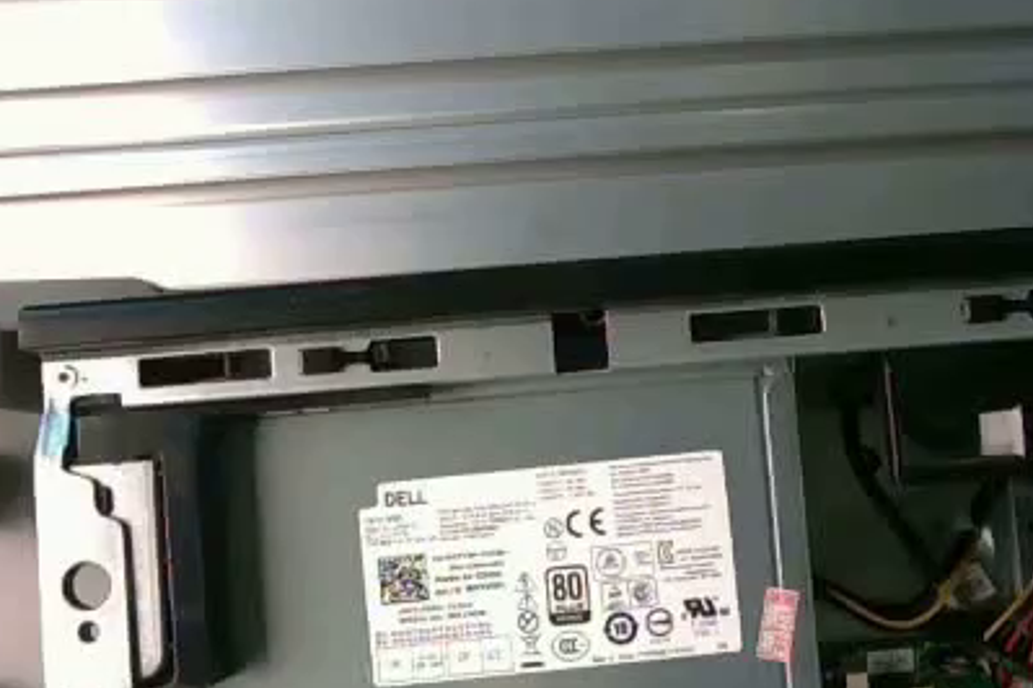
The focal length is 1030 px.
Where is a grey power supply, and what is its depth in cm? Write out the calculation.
Location: (516, 567)
Edges: (229, 596), (804, 547)
Size in the image = sqrt((804 - 229)**2 + (596 - 547)**2) = 577 px
Actual size ~ 12.0 cm
Depth = focal length * actual size / size in the image = 1030 * 12.0 / 577 = 21.4 cm
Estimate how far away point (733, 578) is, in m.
0.215
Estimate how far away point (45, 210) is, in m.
0.376
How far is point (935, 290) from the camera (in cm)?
20.9
